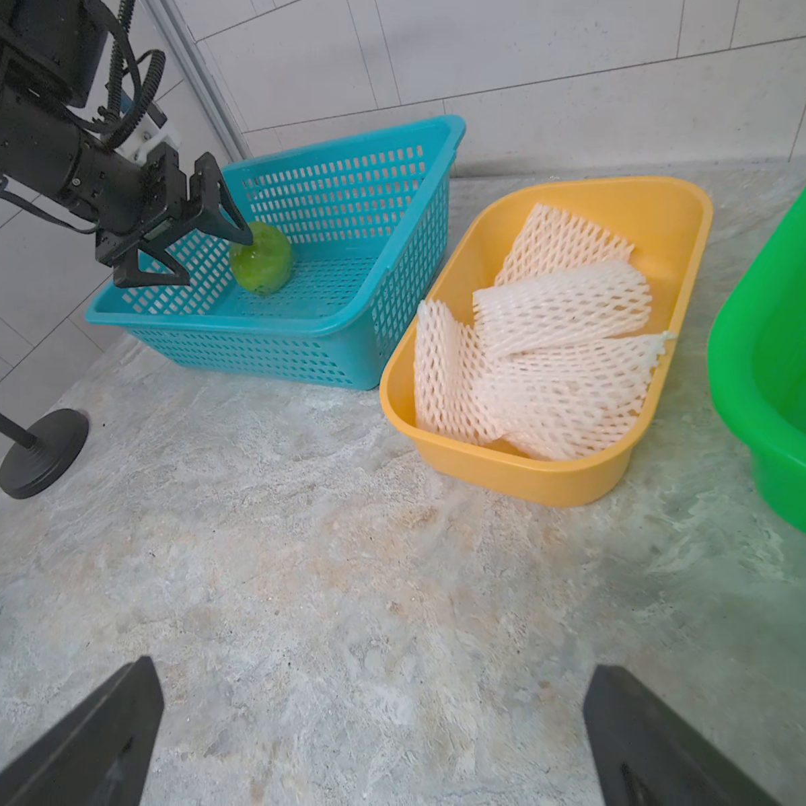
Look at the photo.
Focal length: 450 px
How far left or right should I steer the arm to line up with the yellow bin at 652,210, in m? right: 0.206 metres
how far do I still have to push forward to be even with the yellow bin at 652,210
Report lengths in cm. 30.5 centimetres
